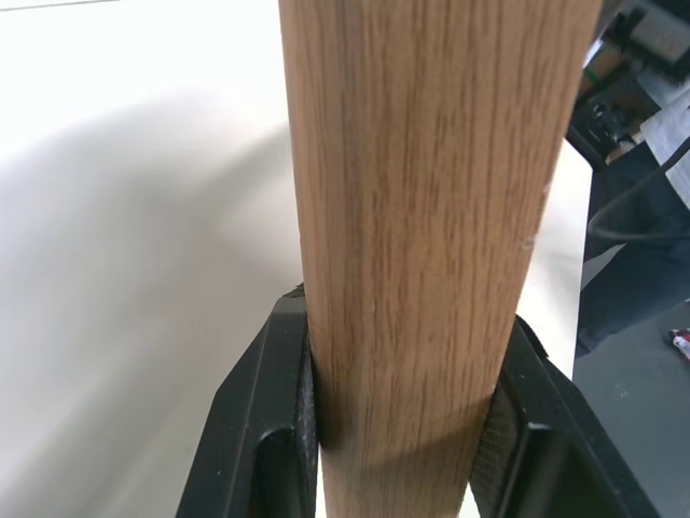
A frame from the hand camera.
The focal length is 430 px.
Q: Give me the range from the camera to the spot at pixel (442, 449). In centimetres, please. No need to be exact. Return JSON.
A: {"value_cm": 7}
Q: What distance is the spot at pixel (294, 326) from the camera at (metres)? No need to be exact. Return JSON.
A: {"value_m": 0.07}
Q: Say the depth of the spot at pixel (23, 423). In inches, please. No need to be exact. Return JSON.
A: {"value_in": 5}
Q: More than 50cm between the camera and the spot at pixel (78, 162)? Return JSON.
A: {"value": false}
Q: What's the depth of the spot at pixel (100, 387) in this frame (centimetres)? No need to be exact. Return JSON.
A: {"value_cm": 15}
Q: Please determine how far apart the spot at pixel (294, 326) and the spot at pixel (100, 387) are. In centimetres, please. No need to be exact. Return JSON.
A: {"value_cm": 12}
